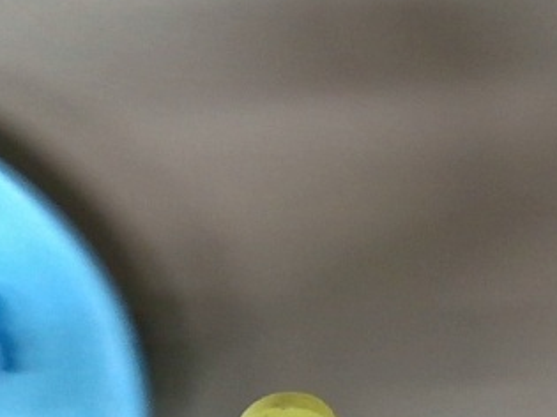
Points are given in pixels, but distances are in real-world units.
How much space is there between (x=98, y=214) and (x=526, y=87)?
0.443 ft

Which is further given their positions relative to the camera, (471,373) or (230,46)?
(471,373)

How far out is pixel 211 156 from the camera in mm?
208

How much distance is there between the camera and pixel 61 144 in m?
0.213

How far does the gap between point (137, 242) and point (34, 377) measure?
6.3 cm

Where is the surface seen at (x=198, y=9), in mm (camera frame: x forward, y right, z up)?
(192, -22, 55)

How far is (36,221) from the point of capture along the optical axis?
19.5 cm

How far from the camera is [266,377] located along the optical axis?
236 mm

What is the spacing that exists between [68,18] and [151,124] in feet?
0.121

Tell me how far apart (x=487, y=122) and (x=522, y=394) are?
96mm

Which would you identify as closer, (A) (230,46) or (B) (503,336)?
(A) (230,46)

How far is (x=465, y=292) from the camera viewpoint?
0.213m

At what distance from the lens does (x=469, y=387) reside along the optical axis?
0.226 meters

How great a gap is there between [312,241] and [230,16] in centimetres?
7.1

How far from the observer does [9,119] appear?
213 millimetres

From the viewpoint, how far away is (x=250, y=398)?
0.790 ft

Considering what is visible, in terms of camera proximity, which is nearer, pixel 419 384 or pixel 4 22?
pixel 4 22

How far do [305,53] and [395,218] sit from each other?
2.20 inches

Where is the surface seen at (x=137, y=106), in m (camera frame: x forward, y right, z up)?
(0.205, -0.041, 0.030)

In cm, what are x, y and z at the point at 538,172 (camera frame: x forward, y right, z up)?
(19.4, 7.6, 1.1)

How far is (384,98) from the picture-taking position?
19.3cm
